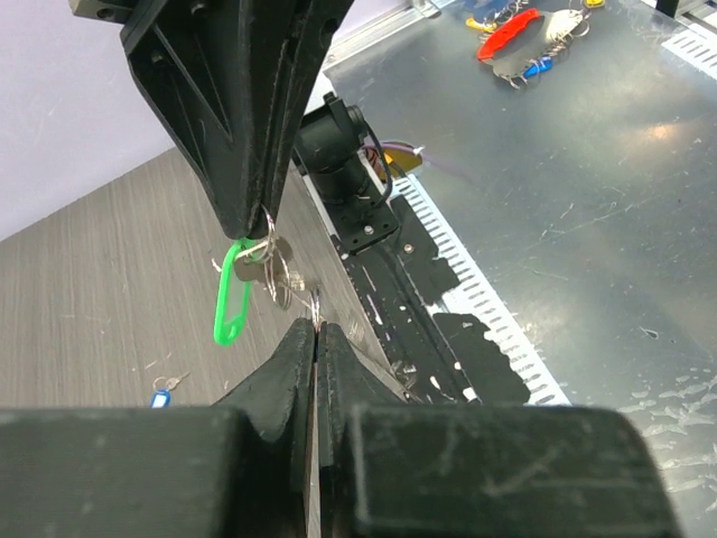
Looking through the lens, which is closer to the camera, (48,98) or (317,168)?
(317,168)

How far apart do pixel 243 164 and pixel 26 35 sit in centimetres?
66.7

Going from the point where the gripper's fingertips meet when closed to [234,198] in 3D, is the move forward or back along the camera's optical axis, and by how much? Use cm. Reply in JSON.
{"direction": "forward", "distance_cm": 2.8}

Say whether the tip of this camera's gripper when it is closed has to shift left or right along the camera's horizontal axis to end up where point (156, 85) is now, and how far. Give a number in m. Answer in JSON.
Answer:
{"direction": "left", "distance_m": 0.062}

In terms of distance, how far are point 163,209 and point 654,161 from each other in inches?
25.16

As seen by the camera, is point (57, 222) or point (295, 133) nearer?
point (295, 133)

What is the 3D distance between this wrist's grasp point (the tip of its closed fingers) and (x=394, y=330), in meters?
0.374

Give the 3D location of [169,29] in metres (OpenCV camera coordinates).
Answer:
(-0.065, -0.082, 0.160)

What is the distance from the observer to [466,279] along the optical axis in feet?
1.718

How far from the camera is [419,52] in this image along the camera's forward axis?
738 millimetres

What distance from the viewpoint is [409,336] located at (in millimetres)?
508

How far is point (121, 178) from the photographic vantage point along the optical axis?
78.7 centimetres

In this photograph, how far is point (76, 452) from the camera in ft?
0.103

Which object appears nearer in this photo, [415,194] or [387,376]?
[387,376]

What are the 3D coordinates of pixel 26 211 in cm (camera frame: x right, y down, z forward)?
(-57.7, -10.0, 79.3)

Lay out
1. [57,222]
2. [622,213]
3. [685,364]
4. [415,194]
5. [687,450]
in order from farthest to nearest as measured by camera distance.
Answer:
1. [57,222]
2. [415,194]
3. [622,213]
4. [685,364]
5. [687,450]

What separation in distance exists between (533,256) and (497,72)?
289mm

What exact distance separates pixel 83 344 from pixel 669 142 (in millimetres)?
747

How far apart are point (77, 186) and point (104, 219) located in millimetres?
107

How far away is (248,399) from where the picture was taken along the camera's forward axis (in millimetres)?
84

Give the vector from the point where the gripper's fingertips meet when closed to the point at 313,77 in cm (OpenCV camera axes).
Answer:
(-0.2, -8.6, 2.1)

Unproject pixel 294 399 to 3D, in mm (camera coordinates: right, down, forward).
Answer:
(-11, 23, 85)

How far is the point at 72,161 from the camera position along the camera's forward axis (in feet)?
2.526

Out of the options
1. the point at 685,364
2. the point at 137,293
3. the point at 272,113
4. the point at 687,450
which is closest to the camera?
the point at 272,113

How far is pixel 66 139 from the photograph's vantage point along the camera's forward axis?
2.429ft

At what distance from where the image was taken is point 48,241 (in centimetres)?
75.4

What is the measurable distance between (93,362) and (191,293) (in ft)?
0.512
